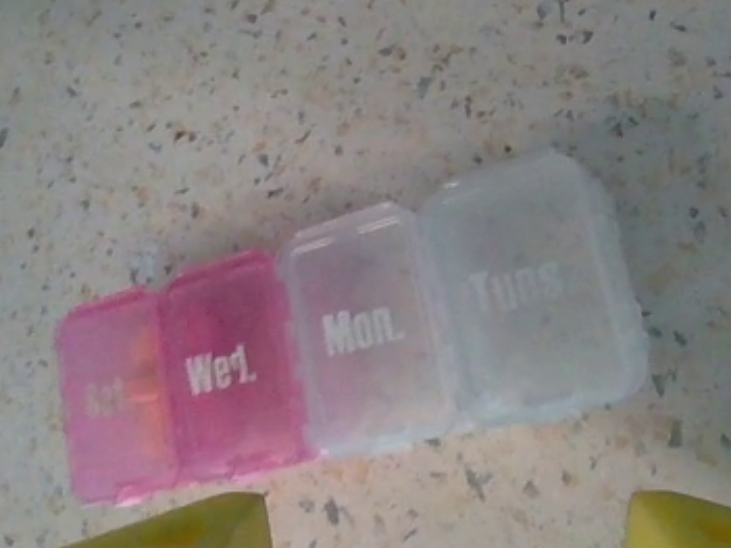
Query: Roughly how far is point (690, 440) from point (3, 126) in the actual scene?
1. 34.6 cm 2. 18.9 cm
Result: 2
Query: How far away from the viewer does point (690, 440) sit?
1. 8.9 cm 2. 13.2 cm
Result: 2
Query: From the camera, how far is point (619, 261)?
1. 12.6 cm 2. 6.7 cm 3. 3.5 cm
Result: 1
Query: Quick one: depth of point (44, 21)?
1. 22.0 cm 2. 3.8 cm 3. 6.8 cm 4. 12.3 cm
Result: 1
